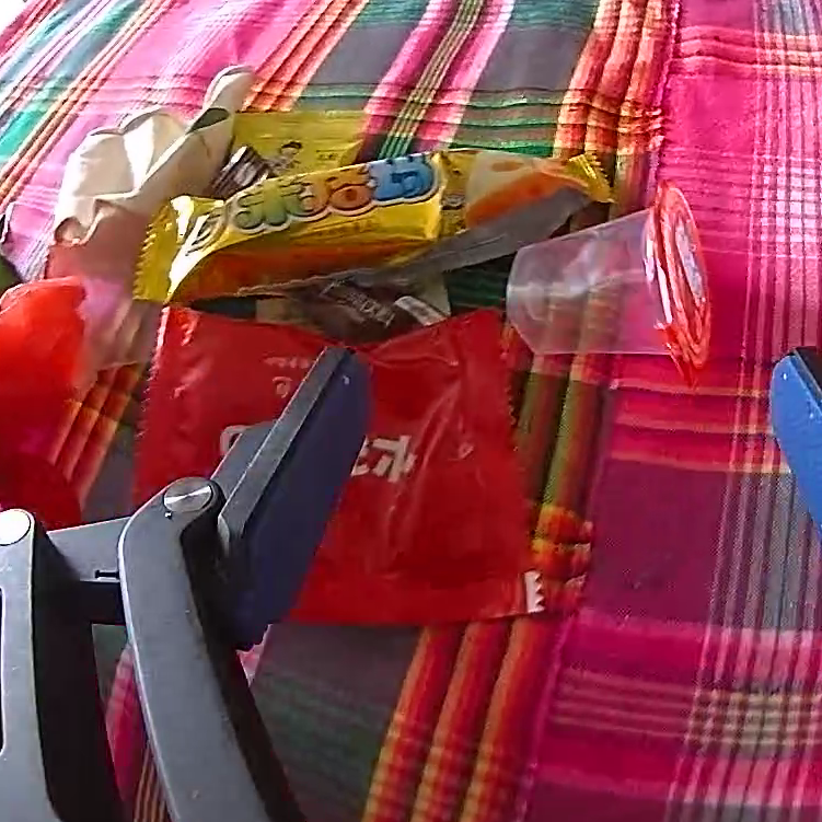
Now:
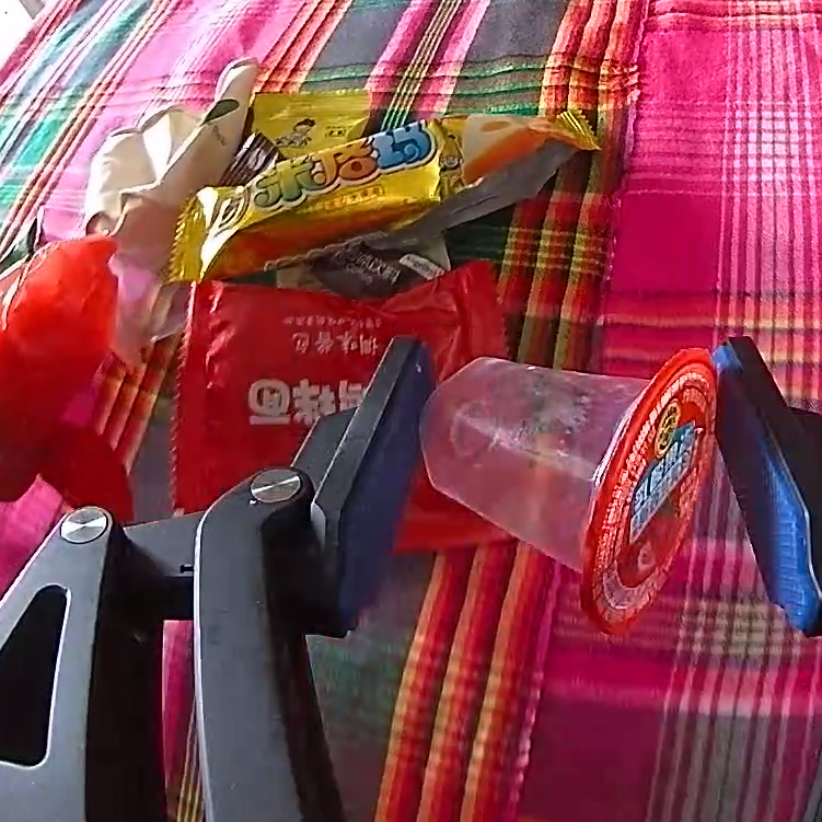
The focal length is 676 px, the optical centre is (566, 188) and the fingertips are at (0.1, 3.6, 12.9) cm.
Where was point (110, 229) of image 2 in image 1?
[80, 237]
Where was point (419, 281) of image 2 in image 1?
[415, 327]
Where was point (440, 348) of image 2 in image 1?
[436, 403]
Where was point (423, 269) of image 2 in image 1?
[420, 314]
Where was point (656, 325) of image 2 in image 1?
[674, 392]
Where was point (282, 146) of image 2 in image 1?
[272, 164]
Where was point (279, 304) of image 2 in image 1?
[260, 341]
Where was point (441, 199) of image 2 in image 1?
[442, 239]
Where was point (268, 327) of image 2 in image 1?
[247, 366]
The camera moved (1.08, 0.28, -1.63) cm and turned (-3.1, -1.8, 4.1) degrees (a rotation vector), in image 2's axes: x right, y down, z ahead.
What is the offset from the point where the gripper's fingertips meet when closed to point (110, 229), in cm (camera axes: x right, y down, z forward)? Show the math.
Same point in image 1: (80, 237)
Lens distortion: too large to triangulate
Depth by eye ≈ 19.6 cm
Right of the camera ≈ -15.9 cm
Down from the camera ≈ 1.4 cm
From the fingertips = (right, down, depth) - fingertips = (-15.9, 1.4, 19.6) - (0.1, 3.6, 12.9) = (-16.0, -2.2, 6.7) cm
If I closed now, would that point be between the fingertips? no
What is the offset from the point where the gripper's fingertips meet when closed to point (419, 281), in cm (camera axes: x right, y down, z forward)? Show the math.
Same point in image 1: (415, 327)
Lens distortion: small
Corrected for the turn = (415, 327) rotated by (3.1, 1.8, -4.1) degrees = (447, 298)
Shift in x = 447 - 419 = 28 px
Pixels from centre = 447 - 566 = -119 px
Depth = (focal length · move right - pixels from centre · move ahead) / shift = (676 · 1.08 - (-119) · (-1.63)) / 28 = (730.08 - 193.97) / 28 = 536.11 / 28 = 19.1 cm
Right of the camera = (x - centre x) · depth / focal length = (419 - 566) · 19.1 / 676 = -4.2 cm
Down from the camera = (y - centre y) · depth / focal length = (281 - 188) · 19.1 / 676 = 2.6 cm
From the fingertips = (right, down, depth) - fingertips = (-4.2, 2.6, 19.1) - (0.1, 3.6, 12.9) = (-4.3, -1.0, 6.2) cm
If I closed now, would that point be between the fingertips? no
